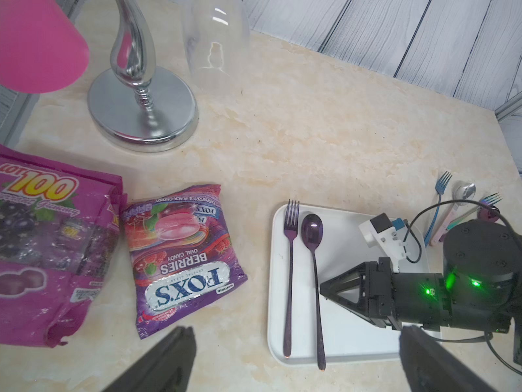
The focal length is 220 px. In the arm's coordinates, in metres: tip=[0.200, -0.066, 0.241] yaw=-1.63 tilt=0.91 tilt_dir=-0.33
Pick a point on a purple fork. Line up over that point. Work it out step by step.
Purple fork: pixel (291, 258)
Spot straight below the gripper: (234, 312)
Gap right in the image ≈ 0.078 m
Gap up in the image ≈ 0.070 m
Image right, in the arm's axes = (cos(yaw), sin(yaw)) = (cos(-1.63), sin(-1.63)) = (-0.059, -0.998)
Image up, in the arm's axes = (-sin(yaw), cos(yaw)) = (0.998, -0.059)
Move = gap right × image right + gap up × image up = 0.078 × (-0.059, -0.998) + 0.070 × (0.998, -0.059) = (0.065, -0.082) m
Target = tip + move = (0.200, -0.066) + (0.065, -0.082) = (0.265, -0.148) m
Distance to move = √(0.065² + (-0.082)²) = 0.105 m
Lined up to begin with (within 0.02 m)? 0.105 ≥ 0.02, so no
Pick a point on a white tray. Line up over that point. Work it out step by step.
White tray: pixel (342, 332)
Spot straight below the gripper: (234, 312)
Gap right in the image ≈ 0.160 m
Gap up in the image ≈ -0.028 m
Image right, in the arm's axes = (cos(yaw), sin(yaw)) = (cos(-1.63), sin(-1.63)) = (-0.059, -0.998)
Image up, in the arm's axes = (-sin(yaw), cos(yaw)) = (0.998, -0.059)
Move = gap right × image right + gap up × image up = 0.160 × (-0.059, -0.998) + (-0.028) × (0.998, -0.059) = (-0.037, -0.158) m
Target = tip + move = (0.200, -0.066) + (-0.037, -0.158) = (0.163, -0.224) m
Distance to move = √((-0.037)² + (-0.158)²) = 0.162 m
Lined up to begin with (within 0.02 m)? 0.162 ≥ 0.02, so no
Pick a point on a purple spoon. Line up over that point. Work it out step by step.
Purple spoon: pixel (312, 227)
Spot straight below the gripper: (234, 312)
Gap right in the image ≈ 0.110 m
Gap up in the image ≈ 0.116 m
Image right, in the arm's axes = (cos(yaw), sin(yaw)) = (cos(-1.63), sin(-1.63)) = (-0.059, -0.998)
Image up, in the arm's axes = (-sin(yaw), cos(yaw)) = (0.998, -0.059)
Move = gap right × image right + gap up × image up = 0.110 × (-0.059, -0.998) + 0.116 × (0.998, -0.059) = (0.109, -0.117) m
Target = tip + move = (0.200, -0.066) + (0.109, -0.117) = (0.309, -0.183) m
Distance to move = √(0.109² + (-0.117)²) = 0.160 m
Lined up to begin with (within 0.02 m)? 0.160 ≥ 0.02, so no
